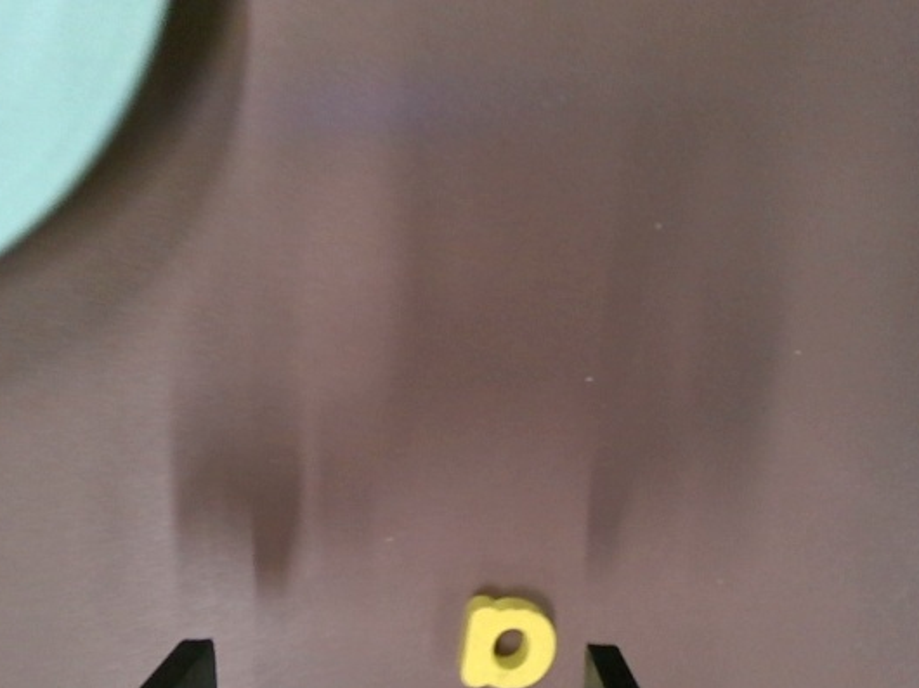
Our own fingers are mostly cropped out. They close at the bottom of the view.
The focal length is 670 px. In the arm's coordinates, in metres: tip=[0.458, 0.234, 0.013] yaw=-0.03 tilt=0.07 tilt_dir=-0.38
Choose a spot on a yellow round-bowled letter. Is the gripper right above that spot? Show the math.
Yellow round-bowled letter: at (507, 638)
Going straight down, the gripper lands at: (404, 621)
Offset right in the image ~ 0.028 m
Offset up in the image ~ -0.006 m
Image right, in the arm's axes = (cos(yaw), sin(yaw)) = (cos(-0.03), sin(-0.03)) = (1.000, -0.030)
Image up, in the arm's axes = (-sin(yaw), cos(yaw)) = (0.030, 1.000)
Move = offset right * image right + offset up * image up = 0.028 * (1.000, -0.030) + (-0.006) * (0.030, 1.000) = (0.028, -0.007) m
New position = tip + move = (0.458, 0.234) + (0.028, -0.007) = (0.486, 0.227) m
Length of the move = sqrt(0.028**2 + (-0.007)**2) = 0.029 m
Lined up (within 0.02 m)? 0.029 >= 0.02, so no
